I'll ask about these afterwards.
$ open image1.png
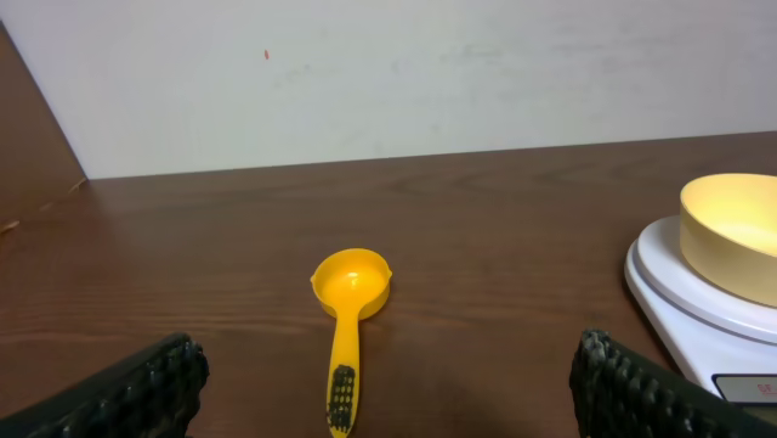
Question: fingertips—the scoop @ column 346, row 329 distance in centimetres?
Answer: 21.4

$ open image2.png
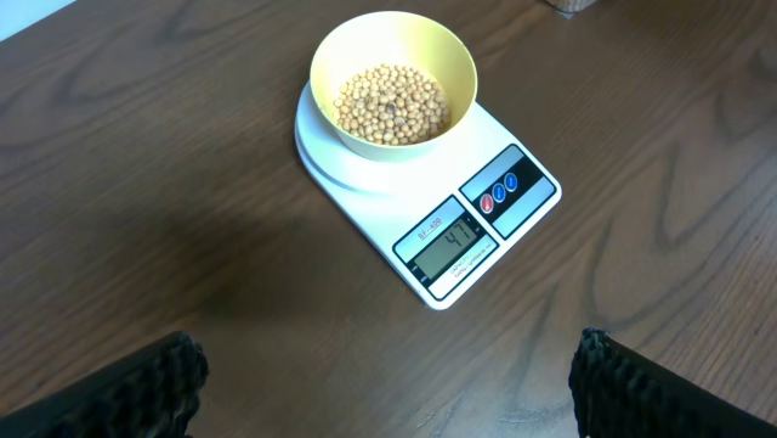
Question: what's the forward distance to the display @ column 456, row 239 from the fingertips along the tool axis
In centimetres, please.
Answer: 19.8

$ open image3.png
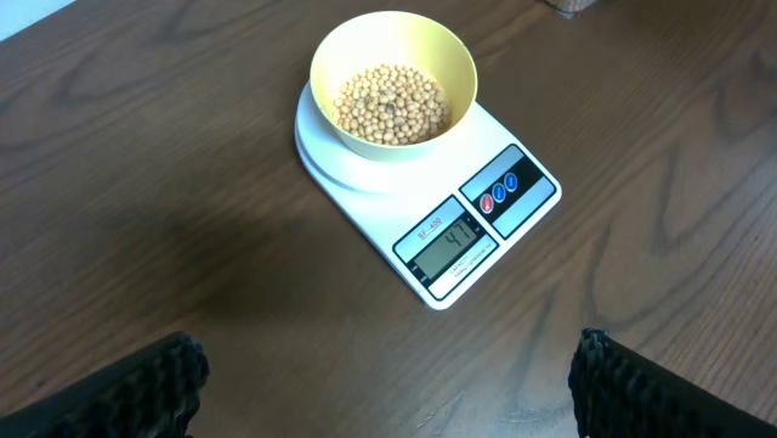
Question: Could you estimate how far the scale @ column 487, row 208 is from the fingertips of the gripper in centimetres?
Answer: 23.6

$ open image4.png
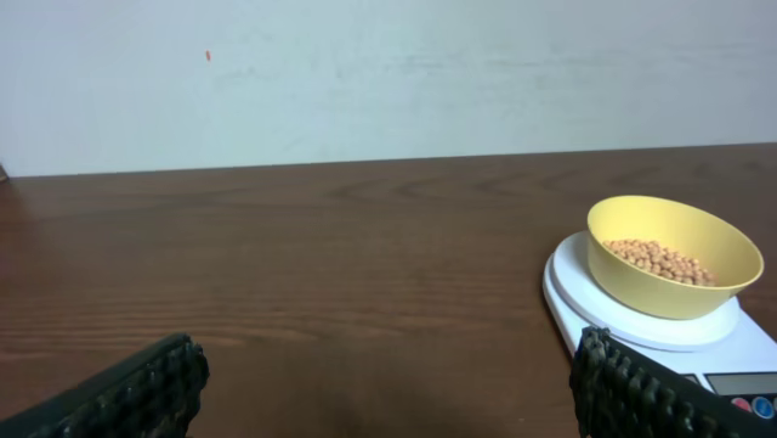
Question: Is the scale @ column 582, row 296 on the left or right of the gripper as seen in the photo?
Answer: right

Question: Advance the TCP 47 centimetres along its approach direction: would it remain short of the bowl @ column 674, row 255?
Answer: no

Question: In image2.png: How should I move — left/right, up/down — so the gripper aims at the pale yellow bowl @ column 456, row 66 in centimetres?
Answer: right by 4.9, then up by 4.5

